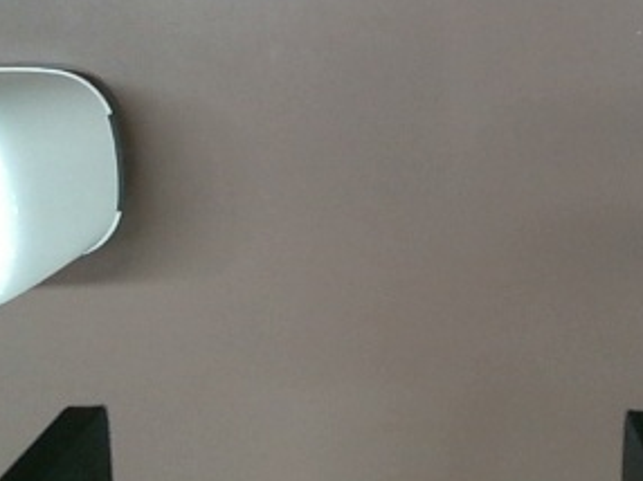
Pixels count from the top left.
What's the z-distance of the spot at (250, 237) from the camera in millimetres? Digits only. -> 649
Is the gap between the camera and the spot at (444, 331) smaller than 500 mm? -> no
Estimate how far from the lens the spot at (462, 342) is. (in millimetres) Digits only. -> 649
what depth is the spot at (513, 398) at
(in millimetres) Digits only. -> 655
